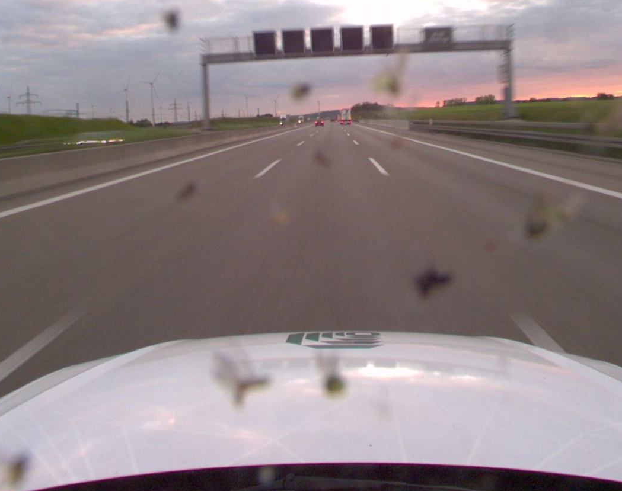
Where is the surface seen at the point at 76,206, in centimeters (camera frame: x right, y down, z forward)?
(-469, -81, 1175)

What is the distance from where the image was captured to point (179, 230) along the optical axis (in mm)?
8735

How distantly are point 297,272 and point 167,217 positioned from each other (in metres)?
4.42

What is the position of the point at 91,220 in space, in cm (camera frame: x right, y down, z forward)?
(-367, -45, 988)

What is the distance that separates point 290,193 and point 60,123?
6139cm

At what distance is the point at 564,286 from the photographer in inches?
216

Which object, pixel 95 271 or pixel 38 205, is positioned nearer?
pixel 95 271

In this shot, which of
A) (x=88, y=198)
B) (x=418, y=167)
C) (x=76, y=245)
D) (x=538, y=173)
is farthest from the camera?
(x=418, y=167)

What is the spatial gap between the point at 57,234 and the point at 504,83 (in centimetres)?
3367

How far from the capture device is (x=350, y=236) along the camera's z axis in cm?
799

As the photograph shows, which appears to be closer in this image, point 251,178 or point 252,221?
point 252,221

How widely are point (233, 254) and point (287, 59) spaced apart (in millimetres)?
29933

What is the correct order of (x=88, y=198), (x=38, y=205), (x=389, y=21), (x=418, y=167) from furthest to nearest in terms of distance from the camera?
(x=389, y=21) → (x=418, y=167) → (x=88, y=198) → (x=38, y=205)

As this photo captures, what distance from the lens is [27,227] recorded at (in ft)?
31.0

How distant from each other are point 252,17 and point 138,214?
26796 mm

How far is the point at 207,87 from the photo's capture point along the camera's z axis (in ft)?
117

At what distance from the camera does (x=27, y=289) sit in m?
6.00

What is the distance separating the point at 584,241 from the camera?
7.23 meters

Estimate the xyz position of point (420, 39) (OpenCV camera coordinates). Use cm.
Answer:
(700, -1282, 3476)

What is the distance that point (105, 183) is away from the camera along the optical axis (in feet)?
53.3

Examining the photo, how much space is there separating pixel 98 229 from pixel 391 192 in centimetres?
607

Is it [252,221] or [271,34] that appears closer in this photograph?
[252,221]

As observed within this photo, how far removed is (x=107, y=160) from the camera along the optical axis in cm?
1785
